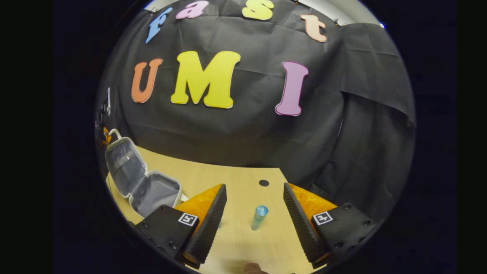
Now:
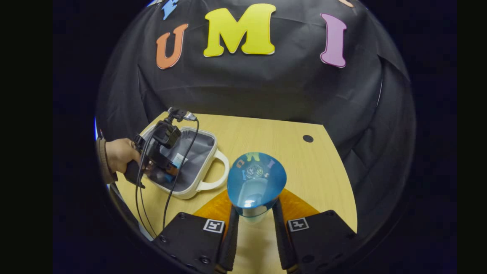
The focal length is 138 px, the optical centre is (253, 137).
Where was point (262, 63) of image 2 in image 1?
[220, 117]
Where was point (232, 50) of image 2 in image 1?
[195, 101]
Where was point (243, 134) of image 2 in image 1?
[204, 182]
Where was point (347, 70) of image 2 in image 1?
[304, 115]
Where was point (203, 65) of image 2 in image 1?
[170, 110]
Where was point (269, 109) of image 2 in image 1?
[227, 156]
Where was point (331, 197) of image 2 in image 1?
[289, 234]
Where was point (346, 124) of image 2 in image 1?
[303, 165]
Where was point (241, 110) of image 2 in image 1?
[202, 156]
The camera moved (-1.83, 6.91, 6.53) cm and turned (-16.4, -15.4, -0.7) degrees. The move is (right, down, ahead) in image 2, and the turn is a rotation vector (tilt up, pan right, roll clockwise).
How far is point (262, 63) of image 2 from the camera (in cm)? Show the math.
Match in image 1: (220, 117)
Lens distortion: too large to triangulate
Depth ≈ 55.4 cm
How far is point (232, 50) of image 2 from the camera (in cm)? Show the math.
Match in image 1: (195, 101)
Lens distortion: too large to triangulate
Depth ≈ 52.1 cm
